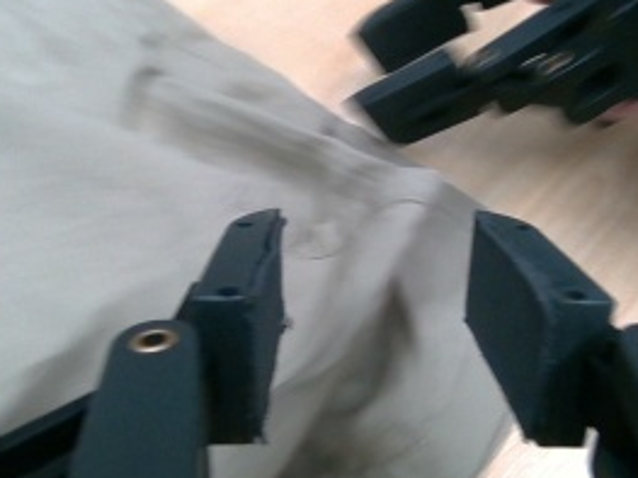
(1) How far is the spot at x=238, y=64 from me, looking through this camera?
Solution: ~24.4cm
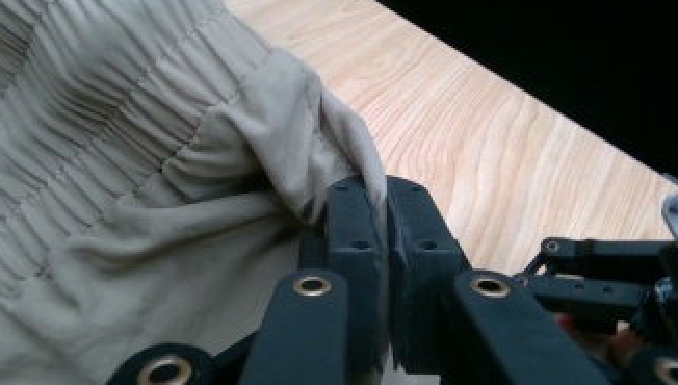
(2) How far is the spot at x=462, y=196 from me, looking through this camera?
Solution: ~29.5cm
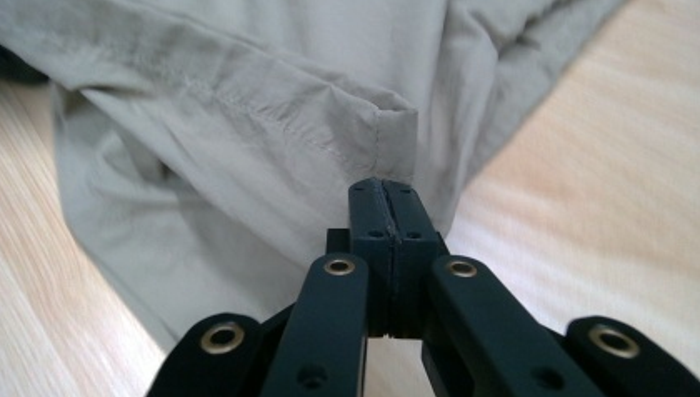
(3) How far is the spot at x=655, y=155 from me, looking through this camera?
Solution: ~15.8cm
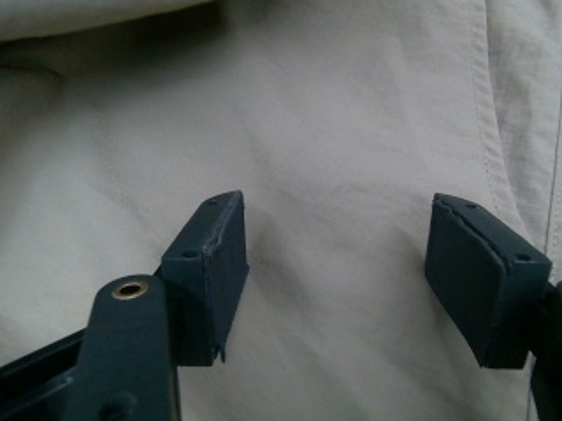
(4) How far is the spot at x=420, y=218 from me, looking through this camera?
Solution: ~9.9cm
